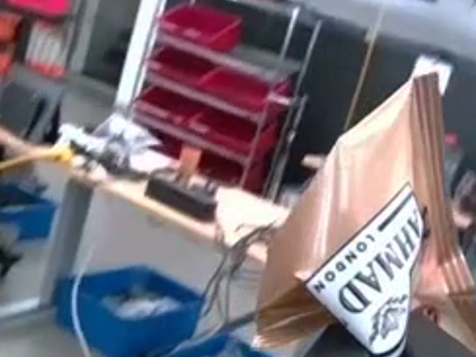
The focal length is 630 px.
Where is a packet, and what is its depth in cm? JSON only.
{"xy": [365, 266], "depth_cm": 9.3}
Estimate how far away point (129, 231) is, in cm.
385.9
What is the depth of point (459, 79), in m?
4.804
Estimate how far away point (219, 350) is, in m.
2.632
